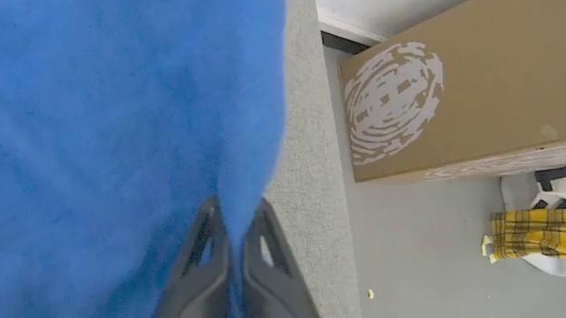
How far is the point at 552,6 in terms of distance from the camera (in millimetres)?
596

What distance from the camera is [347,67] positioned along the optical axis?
0.818 meters

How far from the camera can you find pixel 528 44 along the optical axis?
61.1 centimetres

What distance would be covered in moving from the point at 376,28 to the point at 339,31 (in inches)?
3.56

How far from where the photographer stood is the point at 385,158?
754 millimetres

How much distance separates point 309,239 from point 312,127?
0.075 m

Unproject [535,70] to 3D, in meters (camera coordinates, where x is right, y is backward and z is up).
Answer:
(0.325, -0.601, 0.115)

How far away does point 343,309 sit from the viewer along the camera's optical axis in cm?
25.9

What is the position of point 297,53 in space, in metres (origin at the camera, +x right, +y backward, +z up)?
(0.009, -0.301, 0.072)

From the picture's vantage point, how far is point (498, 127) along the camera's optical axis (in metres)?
0.632

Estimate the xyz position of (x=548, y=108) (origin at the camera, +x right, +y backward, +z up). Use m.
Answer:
(0.334, -0.592, 0.064)

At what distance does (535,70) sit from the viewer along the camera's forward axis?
603mm

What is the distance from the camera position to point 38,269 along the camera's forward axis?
0.120 metres

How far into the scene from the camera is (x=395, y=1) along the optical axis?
796 millimetres
